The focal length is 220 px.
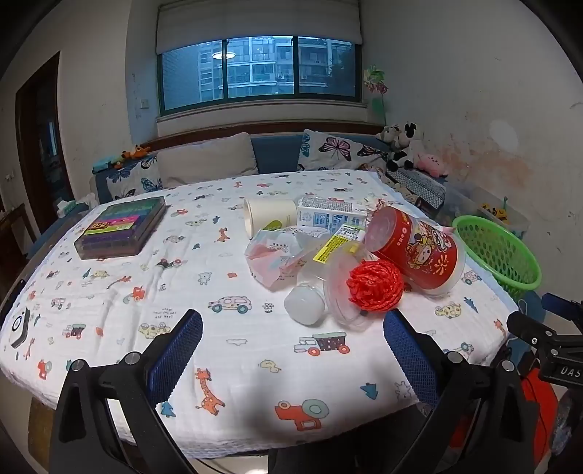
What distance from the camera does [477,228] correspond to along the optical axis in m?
0.45

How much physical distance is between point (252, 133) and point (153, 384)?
1.75 m

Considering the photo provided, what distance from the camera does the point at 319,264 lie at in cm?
24.7

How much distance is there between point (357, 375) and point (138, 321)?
27.2 centimetres

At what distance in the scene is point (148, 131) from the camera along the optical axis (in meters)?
1.48

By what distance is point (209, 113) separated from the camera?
1700 mm

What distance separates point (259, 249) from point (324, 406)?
0.706ft

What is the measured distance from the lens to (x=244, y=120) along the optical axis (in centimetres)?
179.2

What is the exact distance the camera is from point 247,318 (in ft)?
0.83

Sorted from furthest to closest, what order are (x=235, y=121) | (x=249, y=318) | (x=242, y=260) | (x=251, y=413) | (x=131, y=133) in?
(x=235, y=121) → (x=131, y=133) → (x=242, y=260) → (x=249, y=318) → (x=251, y=413)

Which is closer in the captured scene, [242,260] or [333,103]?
[242,260]

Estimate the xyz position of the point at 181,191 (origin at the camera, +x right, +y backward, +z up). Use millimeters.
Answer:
(-341, -630, 178)

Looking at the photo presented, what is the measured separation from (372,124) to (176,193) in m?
1.74

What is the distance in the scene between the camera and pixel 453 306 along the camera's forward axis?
0.801ft

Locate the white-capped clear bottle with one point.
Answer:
[304,303]

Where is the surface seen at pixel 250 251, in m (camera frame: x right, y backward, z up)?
(-0.056, -0.317, -0.005)

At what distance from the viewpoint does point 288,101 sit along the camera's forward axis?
1.78 m

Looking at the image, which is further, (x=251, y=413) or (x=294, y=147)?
(x=294, y=147)
